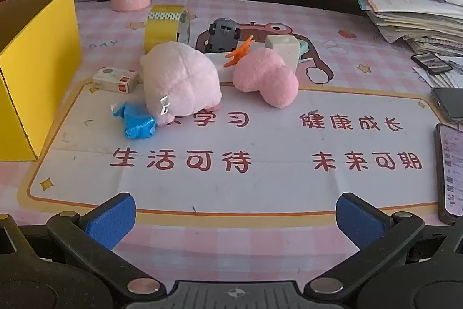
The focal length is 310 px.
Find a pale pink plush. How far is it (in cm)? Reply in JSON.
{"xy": [178, 81], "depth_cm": 29.2}
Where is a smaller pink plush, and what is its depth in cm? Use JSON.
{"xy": [266, 78], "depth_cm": 35.3}
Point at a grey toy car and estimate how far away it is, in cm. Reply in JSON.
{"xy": [222, 35], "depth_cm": 41.4}
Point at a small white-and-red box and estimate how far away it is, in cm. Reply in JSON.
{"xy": [116, 79], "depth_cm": 36.5}
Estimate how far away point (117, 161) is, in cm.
28.5
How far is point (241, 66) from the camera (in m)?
0.359
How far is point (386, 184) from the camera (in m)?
0.286
